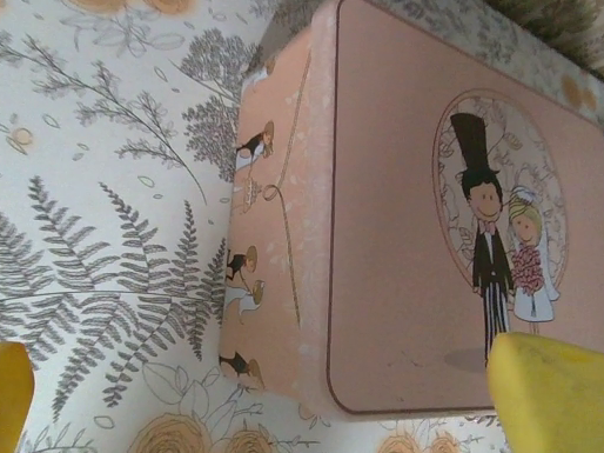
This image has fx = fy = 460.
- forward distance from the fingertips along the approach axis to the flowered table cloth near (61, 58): 15.6 centimeters
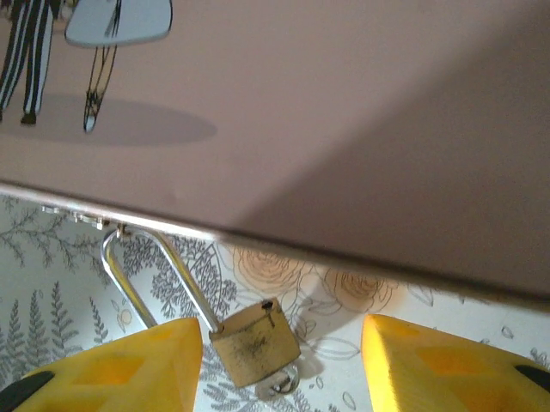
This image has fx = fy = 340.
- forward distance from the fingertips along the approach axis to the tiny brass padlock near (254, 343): 2.4 centimeters
